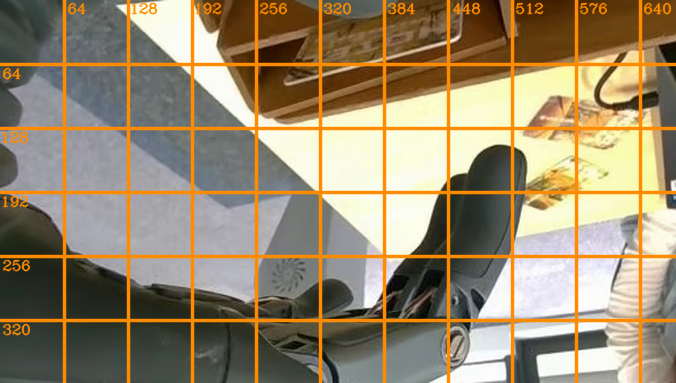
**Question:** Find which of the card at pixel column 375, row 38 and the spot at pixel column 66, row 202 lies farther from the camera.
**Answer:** The spot at pixel column 66, row 202.

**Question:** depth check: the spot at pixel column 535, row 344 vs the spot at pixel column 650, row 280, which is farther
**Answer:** The spot at pixel column 535, row 344.

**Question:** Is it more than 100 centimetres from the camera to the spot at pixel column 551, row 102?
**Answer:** Nope.

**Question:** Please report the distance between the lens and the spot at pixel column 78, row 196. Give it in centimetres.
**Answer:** About 227 centimetres.

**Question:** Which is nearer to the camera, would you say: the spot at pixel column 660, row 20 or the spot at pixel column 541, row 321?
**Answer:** The spot at pixel column 660, row 20.

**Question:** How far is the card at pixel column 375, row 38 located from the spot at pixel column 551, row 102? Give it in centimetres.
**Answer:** About 28 centimetres.

